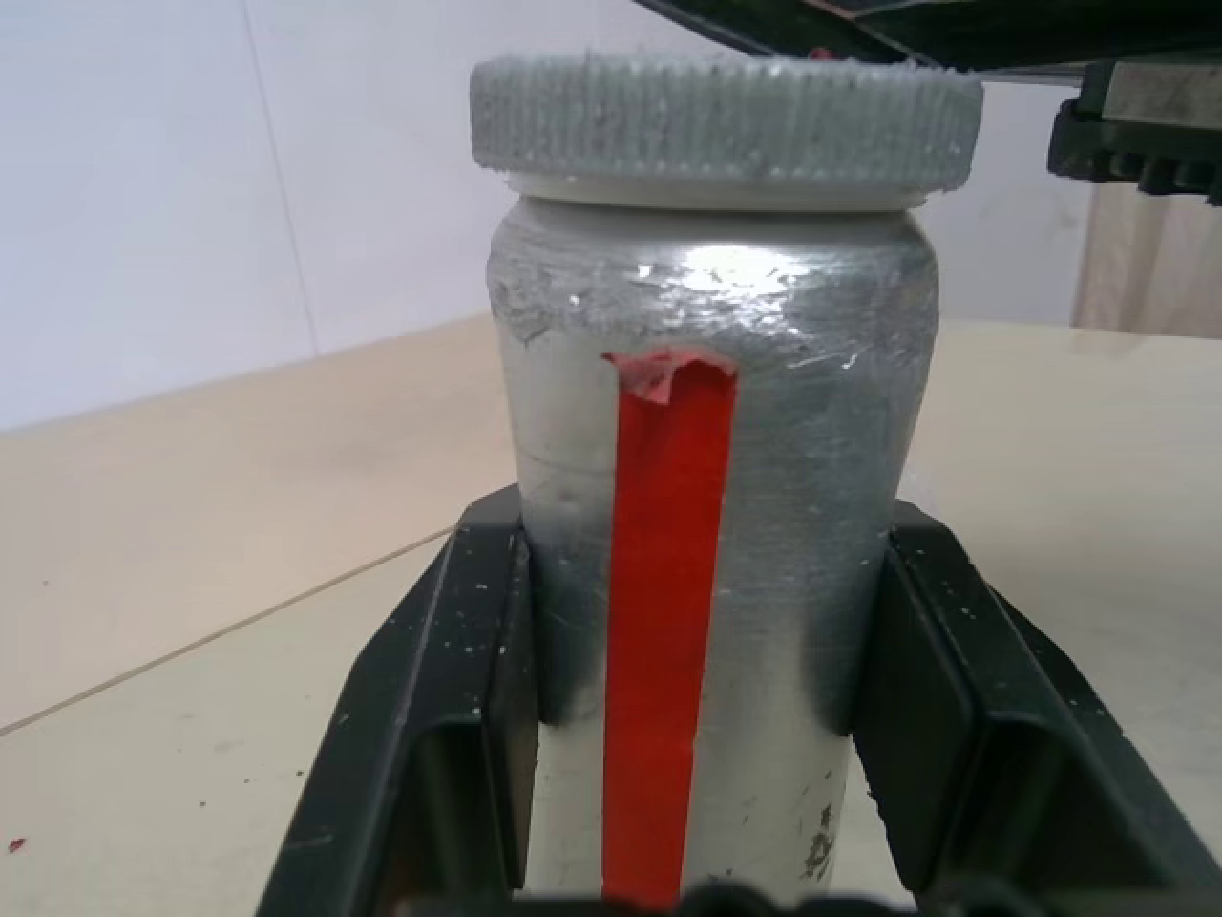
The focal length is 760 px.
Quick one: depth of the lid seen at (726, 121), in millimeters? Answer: 56 mm
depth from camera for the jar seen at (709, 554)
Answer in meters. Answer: 0.064 m
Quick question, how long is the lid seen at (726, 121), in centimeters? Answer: 4.2 cm
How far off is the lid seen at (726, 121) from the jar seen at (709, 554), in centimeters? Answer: 3.4 cm
